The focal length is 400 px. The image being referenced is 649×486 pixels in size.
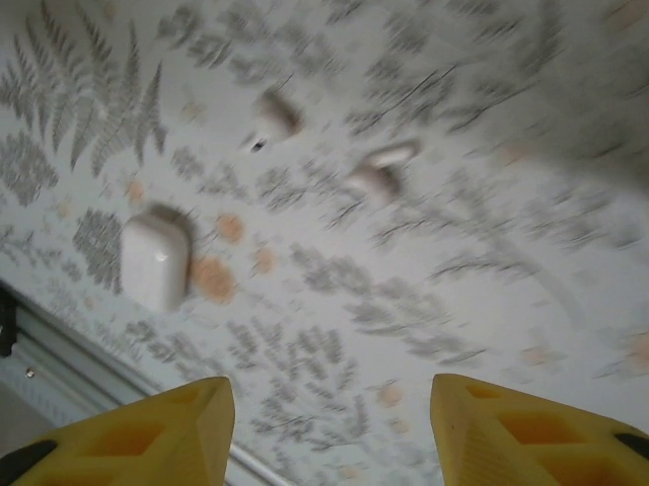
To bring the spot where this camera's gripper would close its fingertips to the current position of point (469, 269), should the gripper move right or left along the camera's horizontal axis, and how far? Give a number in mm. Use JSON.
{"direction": "right", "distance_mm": 61}

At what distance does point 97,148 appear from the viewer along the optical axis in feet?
0.816

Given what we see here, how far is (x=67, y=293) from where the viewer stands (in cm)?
31.0

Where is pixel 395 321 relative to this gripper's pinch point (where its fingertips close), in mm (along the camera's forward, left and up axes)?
(103, -33, -3)

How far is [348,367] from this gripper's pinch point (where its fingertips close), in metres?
0.127

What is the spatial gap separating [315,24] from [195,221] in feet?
0.411

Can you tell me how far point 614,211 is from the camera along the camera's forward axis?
0.476 ft

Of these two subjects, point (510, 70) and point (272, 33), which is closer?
point (510, 70)

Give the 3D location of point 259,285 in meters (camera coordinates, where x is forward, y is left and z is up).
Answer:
(0.225, 0.039, -0.024)

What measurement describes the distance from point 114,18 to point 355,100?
0.491 ft

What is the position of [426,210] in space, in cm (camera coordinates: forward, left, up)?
(17.4, -4.4, 1.4)

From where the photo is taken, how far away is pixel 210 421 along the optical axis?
0.078 metres

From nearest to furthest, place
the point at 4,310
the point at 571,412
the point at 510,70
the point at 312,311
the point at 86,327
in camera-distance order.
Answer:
the point at 571,412 → the point at 510,70 → the point at 312,311 → the point at 86,327 → the point at 4,310

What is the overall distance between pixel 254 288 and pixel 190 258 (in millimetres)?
47

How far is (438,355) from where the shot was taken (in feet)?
0.628

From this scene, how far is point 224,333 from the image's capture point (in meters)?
0.249

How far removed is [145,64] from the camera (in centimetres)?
21.6

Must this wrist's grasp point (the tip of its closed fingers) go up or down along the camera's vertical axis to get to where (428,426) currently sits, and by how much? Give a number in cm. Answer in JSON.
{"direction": "down", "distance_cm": 6.0}

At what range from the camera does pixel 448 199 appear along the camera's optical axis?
169mm

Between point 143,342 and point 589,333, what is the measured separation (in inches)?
10.79

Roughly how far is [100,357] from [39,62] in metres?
0.219

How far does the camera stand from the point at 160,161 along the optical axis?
23.0cm

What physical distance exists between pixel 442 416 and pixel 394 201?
10.9 centimetres

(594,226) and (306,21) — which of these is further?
(306,21)

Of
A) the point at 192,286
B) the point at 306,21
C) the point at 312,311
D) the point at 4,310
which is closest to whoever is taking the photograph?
the point at 306,21

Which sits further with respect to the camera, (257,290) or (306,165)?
(257,290)

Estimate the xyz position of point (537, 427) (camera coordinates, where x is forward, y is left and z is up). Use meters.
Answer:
(0.071, -0.038, -0.034)
